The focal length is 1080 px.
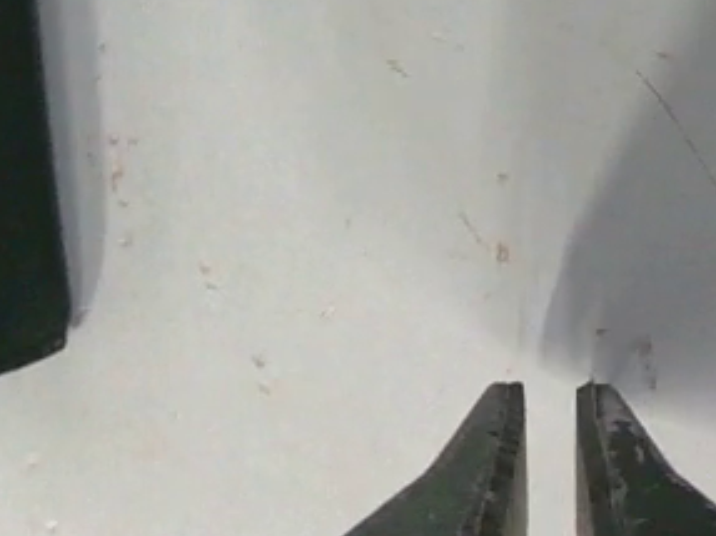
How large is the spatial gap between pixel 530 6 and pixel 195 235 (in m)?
0.072

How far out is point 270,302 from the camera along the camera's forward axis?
182 mm

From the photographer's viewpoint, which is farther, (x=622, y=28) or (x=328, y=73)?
(x=328, y=73)

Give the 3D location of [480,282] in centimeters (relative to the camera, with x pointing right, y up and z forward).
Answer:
(1.9, -0.2, 16.0)

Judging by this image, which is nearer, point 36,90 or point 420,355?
point 420,355

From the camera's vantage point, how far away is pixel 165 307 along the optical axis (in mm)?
195

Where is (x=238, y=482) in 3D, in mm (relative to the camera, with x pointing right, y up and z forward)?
(-20, -37, 193)

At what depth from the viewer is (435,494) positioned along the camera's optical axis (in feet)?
0.332

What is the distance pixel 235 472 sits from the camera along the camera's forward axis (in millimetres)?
193

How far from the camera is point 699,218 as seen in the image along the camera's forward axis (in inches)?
5.47

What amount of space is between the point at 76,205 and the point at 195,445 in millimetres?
48

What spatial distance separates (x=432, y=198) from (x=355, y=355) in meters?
0.030

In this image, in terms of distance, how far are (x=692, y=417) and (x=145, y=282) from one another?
0.325 feet

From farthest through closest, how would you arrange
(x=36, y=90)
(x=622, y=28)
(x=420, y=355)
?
(x=36, y=90)
(x=420, y=355)
(x=622, y=28)

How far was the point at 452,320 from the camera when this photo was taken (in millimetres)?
163

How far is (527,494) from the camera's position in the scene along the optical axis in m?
0.160

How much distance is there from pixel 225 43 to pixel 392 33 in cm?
3.1

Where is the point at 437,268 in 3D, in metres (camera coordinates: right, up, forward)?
(0.013, 0.000, 0.163)

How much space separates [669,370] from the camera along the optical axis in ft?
0.476

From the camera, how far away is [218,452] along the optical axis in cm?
19.4

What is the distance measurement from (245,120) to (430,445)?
60 millimetres

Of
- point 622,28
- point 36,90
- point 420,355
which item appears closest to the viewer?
point 622,28

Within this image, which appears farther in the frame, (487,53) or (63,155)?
(63,155)
